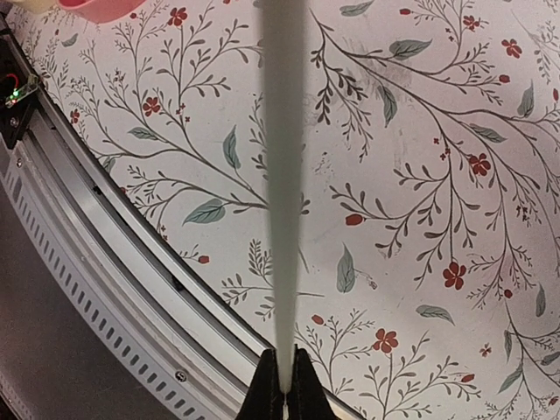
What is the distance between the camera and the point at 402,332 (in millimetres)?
177

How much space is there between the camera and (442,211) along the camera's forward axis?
0.551 feet

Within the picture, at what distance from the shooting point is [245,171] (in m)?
0.191

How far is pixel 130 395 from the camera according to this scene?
0.737 feet

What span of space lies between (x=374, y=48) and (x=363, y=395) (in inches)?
9.53

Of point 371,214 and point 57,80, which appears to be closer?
point 371,214

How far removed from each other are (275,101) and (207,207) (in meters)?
0.083

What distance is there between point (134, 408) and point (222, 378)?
122 mm

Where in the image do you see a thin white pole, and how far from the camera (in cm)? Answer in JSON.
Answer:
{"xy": [282, 175], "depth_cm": 18.7}

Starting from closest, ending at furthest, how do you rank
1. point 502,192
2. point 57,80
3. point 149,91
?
point 502,192 < point 149,91 < point 57,80

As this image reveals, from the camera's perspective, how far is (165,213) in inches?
8.02

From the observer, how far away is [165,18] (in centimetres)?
19.6

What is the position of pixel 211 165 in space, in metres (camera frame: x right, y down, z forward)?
(-0.047, -0.028, 0.195)

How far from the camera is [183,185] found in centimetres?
20.0

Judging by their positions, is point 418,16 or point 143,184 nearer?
point 418,16

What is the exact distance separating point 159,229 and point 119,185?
0.169ft

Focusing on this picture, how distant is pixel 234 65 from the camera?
18.8cm

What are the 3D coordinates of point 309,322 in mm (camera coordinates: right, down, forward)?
(19, 76, 188)
